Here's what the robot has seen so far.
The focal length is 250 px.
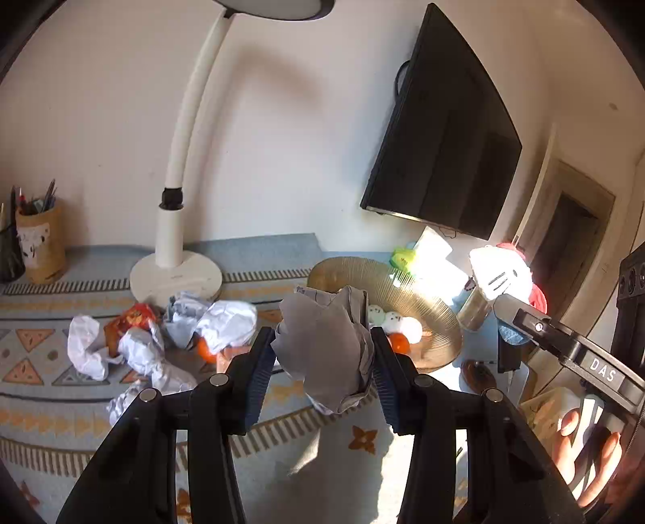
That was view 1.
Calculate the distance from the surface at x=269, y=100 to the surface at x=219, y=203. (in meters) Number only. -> 0.212
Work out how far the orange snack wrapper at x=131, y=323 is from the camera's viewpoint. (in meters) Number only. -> 0.219
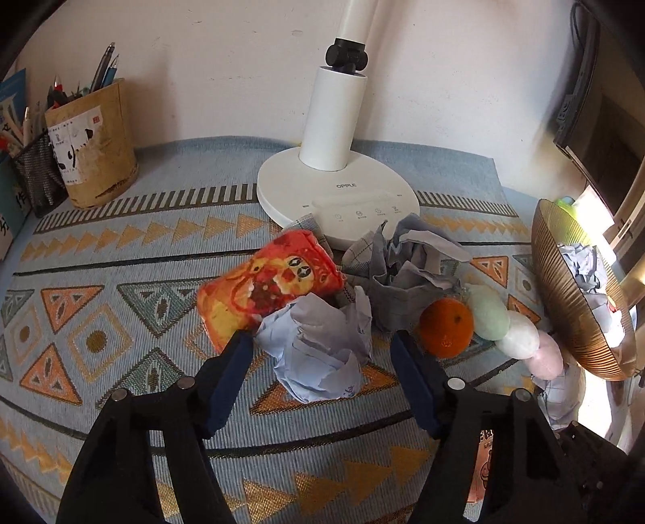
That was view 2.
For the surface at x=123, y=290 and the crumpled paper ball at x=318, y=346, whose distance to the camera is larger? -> surface at x=123, y=290
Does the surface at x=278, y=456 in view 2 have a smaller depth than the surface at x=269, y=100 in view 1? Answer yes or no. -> Yes.
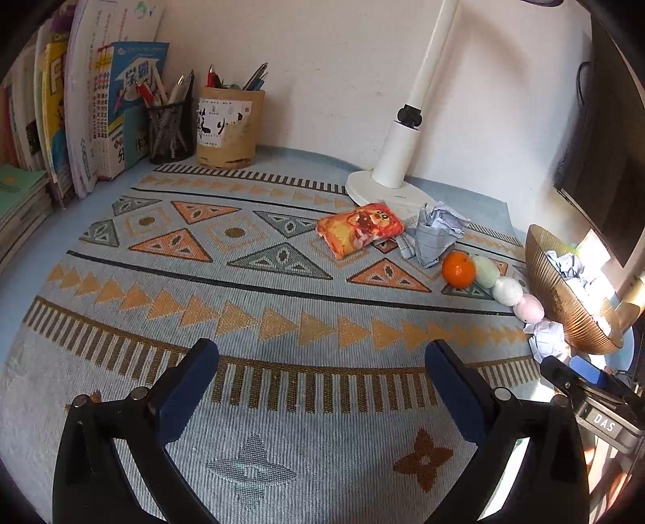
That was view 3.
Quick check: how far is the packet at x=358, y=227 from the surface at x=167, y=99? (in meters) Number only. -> 0.329
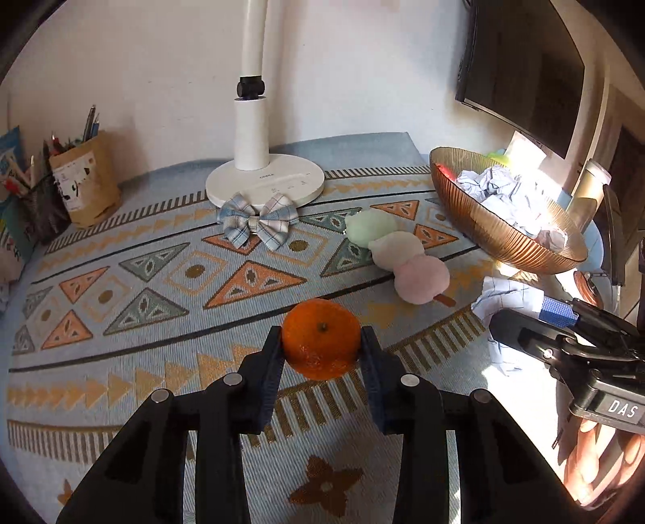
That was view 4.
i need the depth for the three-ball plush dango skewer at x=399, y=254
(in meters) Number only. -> 0.200
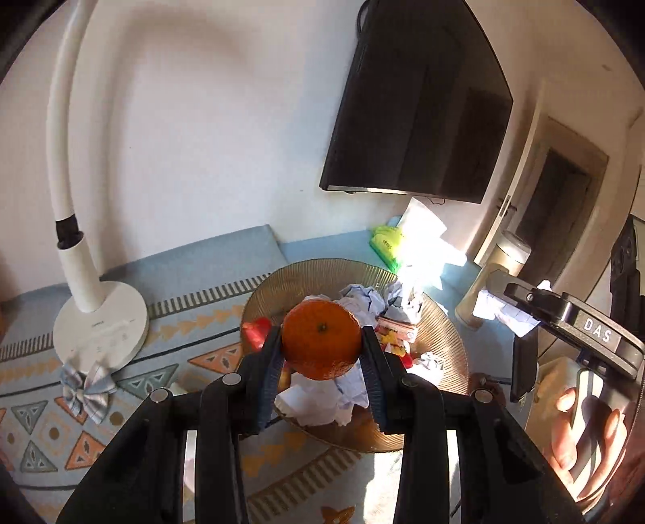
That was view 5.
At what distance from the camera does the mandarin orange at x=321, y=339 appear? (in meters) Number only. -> 0.100
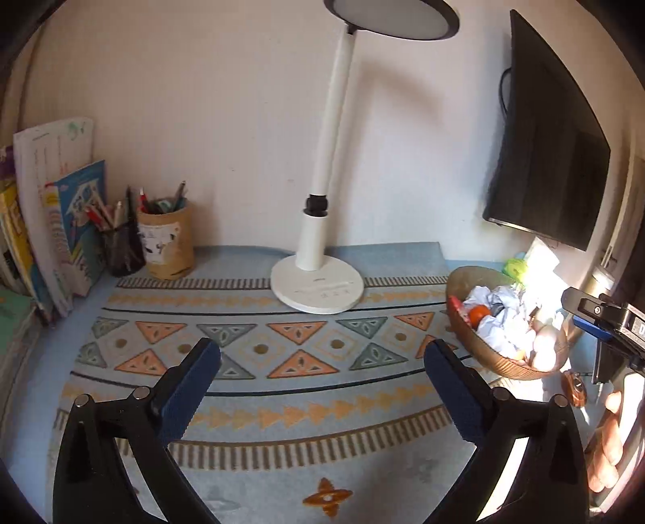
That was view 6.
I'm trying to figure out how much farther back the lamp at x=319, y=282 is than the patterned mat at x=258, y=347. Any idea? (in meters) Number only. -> 0.106
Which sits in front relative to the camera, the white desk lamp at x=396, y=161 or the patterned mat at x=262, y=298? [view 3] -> patterned mat
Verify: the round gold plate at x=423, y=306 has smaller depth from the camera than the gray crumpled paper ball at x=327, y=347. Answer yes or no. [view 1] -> No.
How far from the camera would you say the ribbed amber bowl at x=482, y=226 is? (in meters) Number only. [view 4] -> 0.203
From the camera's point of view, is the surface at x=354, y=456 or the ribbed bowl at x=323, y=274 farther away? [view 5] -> ribbed bowl at x=323, y=274
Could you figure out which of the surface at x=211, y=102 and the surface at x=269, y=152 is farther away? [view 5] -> surface at x=269, y=152
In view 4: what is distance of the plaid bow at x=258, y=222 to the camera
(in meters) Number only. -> 0.225
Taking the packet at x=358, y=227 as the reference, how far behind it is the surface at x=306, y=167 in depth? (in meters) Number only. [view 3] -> 0.144
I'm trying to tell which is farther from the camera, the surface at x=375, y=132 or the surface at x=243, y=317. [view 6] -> surface at x=375, y=132
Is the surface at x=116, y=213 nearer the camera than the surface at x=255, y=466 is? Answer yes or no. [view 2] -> No.
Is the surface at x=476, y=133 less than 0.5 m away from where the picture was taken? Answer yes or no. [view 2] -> Yes.
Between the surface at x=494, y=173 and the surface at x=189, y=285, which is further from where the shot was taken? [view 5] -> surface at x=494, y=173
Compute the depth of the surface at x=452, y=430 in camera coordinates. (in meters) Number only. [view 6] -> 0.211
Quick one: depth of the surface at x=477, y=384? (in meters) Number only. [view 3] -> 0.066
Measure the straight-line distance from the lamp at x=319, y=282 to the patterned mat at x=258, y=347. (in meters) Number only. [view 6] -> 0.151
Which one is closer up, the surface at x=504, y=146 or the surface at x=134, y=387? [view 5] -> surface at x=134, y=387
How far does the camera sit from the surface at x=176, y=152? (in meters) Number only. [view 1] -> 0.272
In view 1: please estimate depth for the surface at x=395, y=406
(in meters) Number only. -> 0.068
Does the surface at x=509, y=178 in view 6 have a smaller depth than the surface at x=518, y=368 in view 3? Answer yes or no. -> No.
